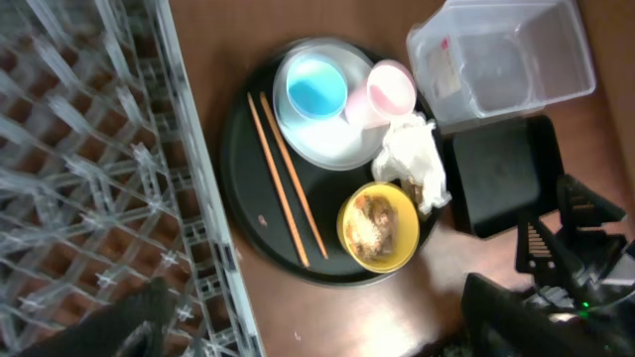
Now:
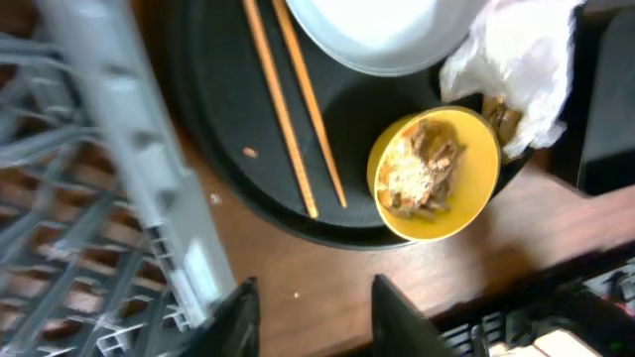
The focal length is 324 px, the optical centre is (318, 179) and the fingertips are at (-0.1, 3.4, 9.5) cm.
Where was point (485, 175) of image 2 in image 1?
[411, 226]
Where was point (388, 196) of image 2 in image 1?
[354, 248]
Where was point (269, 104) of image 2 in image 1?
[273, 190]
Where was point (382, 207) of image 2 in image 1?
[352, 254]
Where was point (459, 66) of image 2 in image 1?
[382, 164]
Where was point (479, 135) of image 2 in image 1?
[401, 200]
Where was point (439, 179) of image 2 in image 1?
[384, 233]
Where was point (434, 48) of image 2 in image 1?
[365, 154]
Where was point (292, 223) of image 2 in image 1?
[293, 270]
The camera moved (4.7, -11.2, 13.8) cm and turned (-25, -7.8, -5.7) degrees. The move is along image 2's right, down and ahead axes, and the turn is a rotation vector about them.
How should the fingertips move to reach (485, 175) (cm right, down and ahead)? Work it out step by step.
Same point in image 1: (411, 226)
Lens distortion: small
With the camera's turn undone = (411, 226) rotated by (25, 7.8, 5.7) degrees = (467, 93)
Parallax in y = 93 - 175 = -82 px
Pixels from centre = 93 - 179 = -86 px
Depth = (focal length * move down - pixels from centre * move ahead) / parallax = (324 * (-11.2) - (-86) * 13.8) / (-82) = (-3628.8 - (-1186.8)) / (-82) = -2442 / (-82) = 29.8 cm
Right of the camera = (x - centre x) * depth / focal length = (485 - 318) * 29.8 / 324 = 15.4 cm
Down from the camera = (y - centre y) * depth / focal length = (175 - 179) * 29.8 / 324 = -0.4 cm
From the fingertips = (right, down, depth) - fingertips = (15.4, -0.4, 29.8) - (-0.1, 3.4, 9.5) = (15.5, -3.8, 20.3) cm
Between the fingers? no
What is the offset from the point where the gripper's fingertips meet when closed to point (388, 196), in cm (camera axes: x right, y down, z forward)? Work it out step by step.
Same point in image 1: (354, 248)
Lens distortion: small
With the camera's turn undone = (354, 248) rotated by (25, 7.8, 5.7) degrees = (400, 110)
Parallax in y = 110 - 196 = -86 px
Pixels from centre = 110 - 179 = -69 px
Depth = (focal length * move down - pixels from centre * move ahead) / parallax = (324 * (-11.2) - (-69) * 13.8) / (-86) = (-3628.8 - (-952.2)) / (-86) = -2676.6 / (-86) = 31.1 cm
Right of the camera = (x - centre x) * depth / focal length = (388 - 318) * 31.1 / 324 = 6.7 cm
Down from the camera = (y - centre y) * depth / focal length = (196 - 179) * 31.1 / 324 = 1.6 cm
From the fingertips = (right, down, depth) - fingertips = (6.7, 1.6, 31.1) - (-0.1, 3.4, 9.5) = (6.8, -1.8, 21.6) cm
Between the fingers? no
